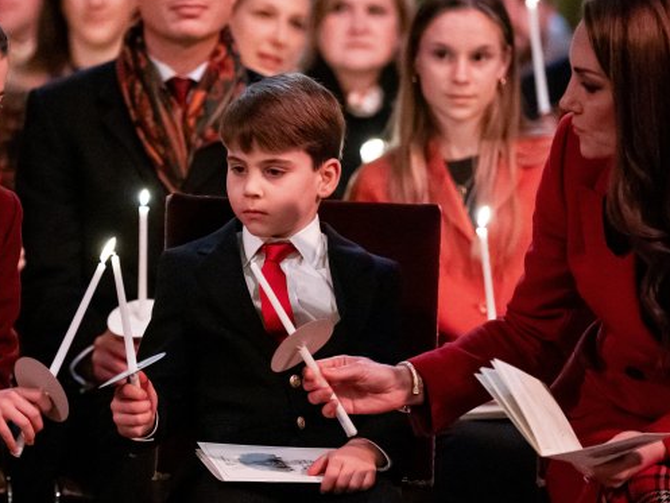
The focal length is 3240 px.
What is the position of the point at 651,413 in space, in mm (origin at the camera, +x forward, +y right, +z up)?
(5967, 582, -297)

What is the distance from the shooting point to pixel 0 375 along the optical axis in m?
6.48

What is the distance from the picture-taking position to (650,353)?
5946 mm

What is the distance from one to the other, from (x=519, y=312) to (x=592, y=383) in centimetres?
33

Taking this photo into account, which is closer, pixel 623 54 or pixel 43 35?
pixel 623 54

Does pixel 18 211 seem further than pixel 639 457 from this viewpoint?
Yes

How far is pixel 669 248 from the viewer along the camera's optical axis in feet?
19.0

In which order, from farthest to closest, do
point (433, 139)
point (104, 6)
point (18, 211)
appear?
point (104, 6), point (433, 139), point (18, 211)

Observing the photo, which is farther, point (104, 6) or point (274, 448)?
point (104, 6)

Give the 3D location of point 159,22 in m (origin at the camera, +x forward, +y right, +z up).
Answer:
(9.01, -0.49, 0.64)

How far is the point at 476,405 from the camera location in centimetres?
645

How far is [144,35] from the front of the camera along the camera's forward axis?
30.1 feet

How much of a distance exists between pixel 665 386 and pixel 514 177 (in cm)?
304

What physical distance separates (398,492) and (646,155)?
922mm

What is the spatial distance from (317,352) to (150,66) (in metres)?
2.53

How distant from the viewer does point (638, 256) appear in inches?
235

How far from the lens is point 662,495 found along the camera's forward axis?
18.2ft

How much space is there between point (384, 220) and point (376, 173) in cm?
197

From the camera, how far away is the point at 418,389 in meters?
6.31

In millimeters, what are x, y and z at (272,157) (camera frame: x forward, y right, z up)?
(6486, -124, 189)

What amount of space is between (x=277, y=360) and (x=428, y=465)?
1.00m

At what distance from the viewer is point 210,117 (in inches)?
350

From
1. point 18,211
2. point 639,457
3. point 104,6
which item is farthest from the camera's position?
point 104,6
